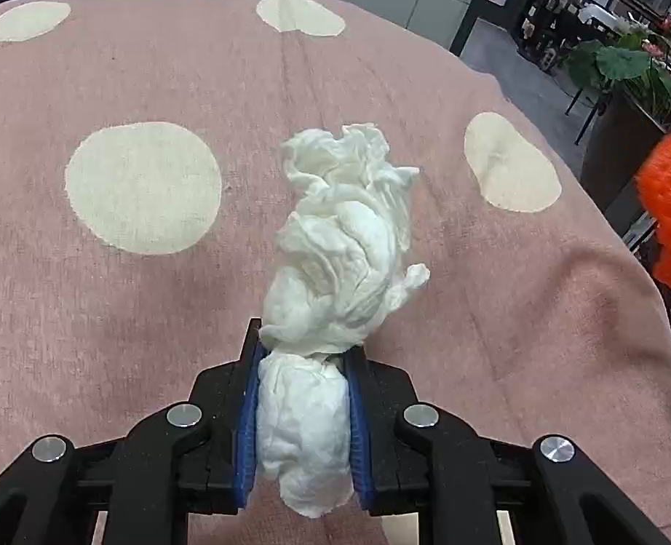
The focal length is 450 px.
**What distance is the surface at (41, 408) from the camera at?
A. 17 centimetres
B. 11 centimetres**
B

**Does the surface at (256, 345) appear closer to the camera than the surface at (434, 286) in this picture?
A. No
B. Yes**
B

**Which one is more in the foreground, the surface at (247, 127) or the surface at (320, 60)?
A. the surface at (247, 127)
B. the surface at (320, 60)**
A

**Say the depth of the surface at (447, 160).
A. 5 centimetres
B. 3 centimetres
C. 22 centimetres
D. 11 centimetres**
C

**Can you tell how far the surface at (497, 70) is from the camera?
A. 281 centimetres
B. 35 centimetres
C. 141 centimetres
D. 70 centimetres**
A

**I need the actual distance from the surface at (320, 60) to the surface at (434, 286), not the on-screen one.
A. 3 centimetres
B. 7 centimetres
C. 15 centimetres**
C

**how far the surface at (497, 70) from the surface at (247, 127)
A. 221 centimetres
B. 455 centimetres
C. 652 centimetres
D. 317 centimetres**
D

